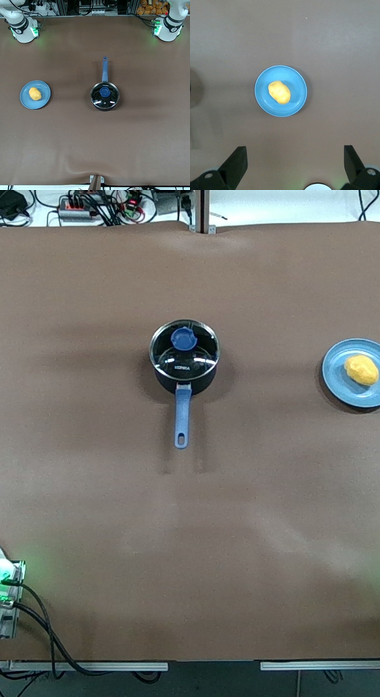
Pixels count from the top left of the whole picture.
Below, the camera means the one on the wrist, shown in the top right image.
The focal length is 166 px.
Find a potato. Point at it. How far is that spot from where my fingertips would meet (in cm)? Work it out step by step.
Where the fingertips would meet: at (295, 148), depth ≈ 16.4 cm
Potato: at (280, 91), depth ≈ 57.5 cm
Forward = object depth − fingertip depth = 57.5 − 16.4 = 41.1 cm
Right of the fingertips ≈ -8.1 cm
Down from the fingertips ≈ -4.8 cm
Distance = √(forward² + right² + down²) = √(41.1² + (-8.1)² + (-4.8)²) = 42.2 cm
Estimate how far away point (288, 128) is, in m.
0.666
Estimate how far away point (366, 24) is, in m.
0.579
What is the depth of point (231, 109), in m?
0.661
